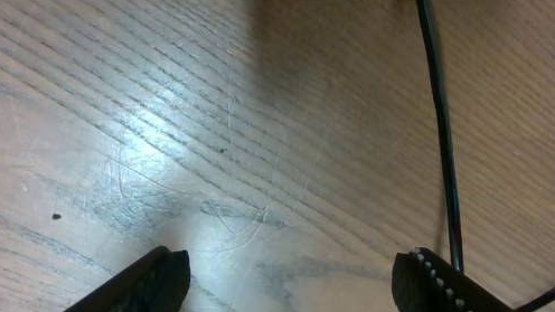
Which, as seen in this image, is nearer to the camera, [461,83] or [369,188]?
[461,83]

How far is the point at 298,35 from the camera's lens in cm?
16.1

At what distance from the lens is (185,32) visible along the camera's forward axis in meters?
0.158

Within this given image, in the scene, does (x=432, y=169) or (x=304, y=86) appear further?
(x=432, y=169)

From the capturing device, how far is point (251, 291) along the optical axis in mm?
220

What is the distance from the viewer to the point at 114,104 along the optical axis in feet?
0.558

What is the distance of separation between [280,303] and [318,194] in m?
0.078

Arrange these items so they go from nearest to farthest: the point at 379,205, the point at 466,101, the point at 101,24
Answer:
the point at 101,24
the point at 466,101
the point at 379,205

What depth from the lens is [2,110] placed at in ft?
0.553

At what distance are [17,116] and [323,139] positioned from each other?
0.472 ft

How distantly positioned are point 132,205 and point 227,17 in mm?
107

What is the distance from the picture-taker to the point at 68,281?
0.210 metres

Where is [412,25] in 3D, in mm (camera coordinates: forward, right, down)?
(161, 62, -60)

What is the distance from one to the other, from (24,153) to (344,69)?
158mm

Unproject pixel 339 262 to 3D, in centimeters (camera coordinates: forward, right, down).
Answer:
(21.4, 3.7, 6.2)

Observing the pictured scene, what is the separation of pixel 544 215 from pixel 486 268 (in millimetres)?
47

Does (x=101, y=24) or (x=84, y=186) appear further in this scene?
(x=84, y=186)

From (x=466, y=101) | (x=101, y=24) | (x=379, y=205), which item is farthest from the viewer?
(x=379, y=205)

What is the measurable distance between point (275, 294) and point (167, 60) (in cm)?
14.7

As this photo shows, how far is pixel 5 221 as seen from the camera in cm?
19.2

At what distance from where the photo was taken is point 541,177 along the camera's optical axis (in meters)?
0.198

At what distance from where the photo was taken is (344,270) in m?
0.217

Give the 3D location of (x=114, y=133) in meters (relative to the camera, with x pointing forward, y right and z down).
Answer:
(0.176, -0.077, -0.011)
